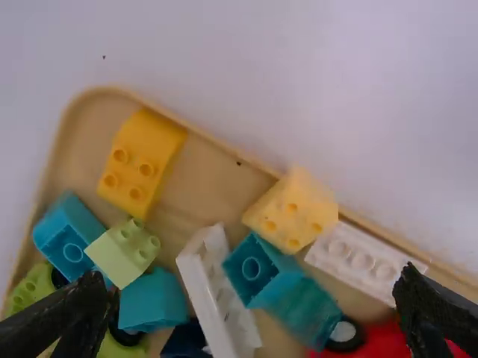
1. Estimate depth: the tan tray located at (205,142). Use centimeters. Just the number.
17
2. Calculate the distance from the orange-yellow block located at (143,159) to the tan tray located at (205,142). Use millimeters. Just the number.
37
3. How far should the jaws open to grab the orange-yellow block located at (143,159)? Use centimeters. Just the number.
3
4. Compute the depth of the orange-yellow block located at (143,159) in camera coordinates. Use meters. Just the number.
0.16
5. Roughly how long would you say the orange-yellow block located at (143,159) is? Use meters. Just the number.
0.06
